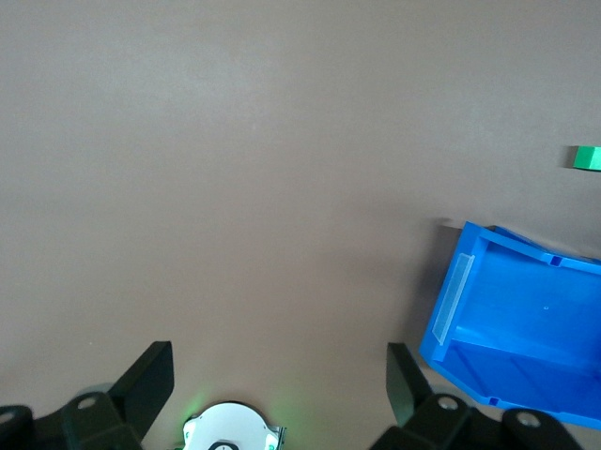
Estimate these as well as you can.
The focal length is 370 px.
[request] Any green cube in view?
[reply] Yes.
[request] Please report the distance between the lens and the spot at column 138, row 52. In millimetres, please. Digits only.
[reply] 566
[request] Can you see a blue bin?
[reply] Yes.
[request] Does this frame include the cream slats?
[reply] No.
